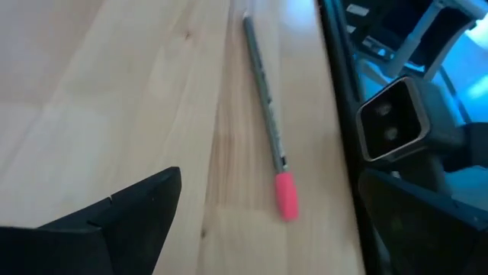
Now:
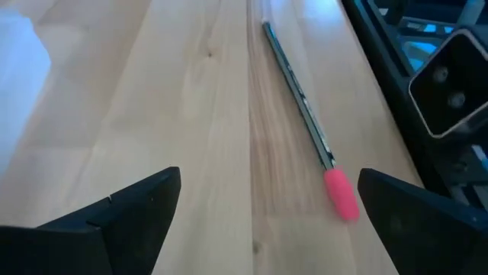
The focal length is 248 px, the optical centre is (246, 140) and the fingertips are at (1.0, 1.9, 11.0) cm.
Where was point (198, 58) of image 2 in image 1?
[173, 36]
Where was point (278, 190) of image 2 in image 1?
[232, 184]
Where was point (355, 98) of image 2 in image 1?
[314, 111]
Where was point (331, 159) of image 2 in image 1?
[283, 164]
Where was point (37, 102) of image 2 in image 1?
out of view
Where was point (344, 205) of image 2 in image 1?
[287, 206]
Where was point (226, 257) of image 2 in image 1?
[175, 238]
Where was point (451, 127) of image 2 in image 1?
[382, 155]
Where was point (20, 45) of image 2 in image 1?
out of view
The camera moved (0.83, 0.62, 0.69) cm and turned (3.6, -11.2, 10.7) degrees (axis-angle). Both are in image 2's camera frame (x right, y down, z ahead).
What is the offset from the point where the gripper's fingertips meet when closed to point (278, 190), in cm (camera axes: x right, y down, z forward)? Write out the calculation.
Match in image 1: (232, 184)
Lens distortion: small
With the camera's turn undone = (232, 184) rotated by (-3.6, 11.2, -10.7) degrees = (291, 198)
Parallax in x = 291 - 278 = 13 px
Pixels from centre = 291 - 246 = 45 px
Depth = (focal length · move right - pixels from centre · move ahead) / parallax = (248 · 0.83 - 45 · 0.69) / 13 = (205.84 - 31.05) / 13 = 174.79 / 13 = 13.4 cm
Right of the camera = (x - centre x) · depth / focal length = (278 - 246) · 13.4 / 248 = 1.7 cm
Down from the camera = (y - centre y) · depth / focal length = (190 - 140) · 13.4 / 248 = 2.7 cm
From the fingertips = (right, down, depth) - fingertips = (1.7, 2.7, 13.4) - (1.0, 1.9, 11.0) = (0.7, 0.8, 2.4) cm
Would closing now pinch that exact spot? no
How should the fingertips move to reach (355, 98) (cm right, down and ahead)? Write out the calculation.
Match in image 1: (314, 111)
Lens distortion: small
With the camera's turn undone = (314, 111) rotated by (-3.6, 11.2, -10.7) degrees = (363, 107)
Parallax in y = 107 - 98 = 9 px, too small to triangulate
Estimated depth ≈ 17.3 cm
Right of the camera = (x - centre x) · depth / focal length = (355 - 246) · 17.3 / 248 = 7.6 cm
Down from the camera = (y - centre y) · depth / focal length = (98 - 140) · 17.3 / 248 = -2.9 cm
From the fingertips = (right, down, depth) - fingertips = (7.6, -2.9, 17.3) - (1.0, 1.9, 11.0) = (6.6, -4.8, 6.3) cm
Would closing now pinch that exact spot? no
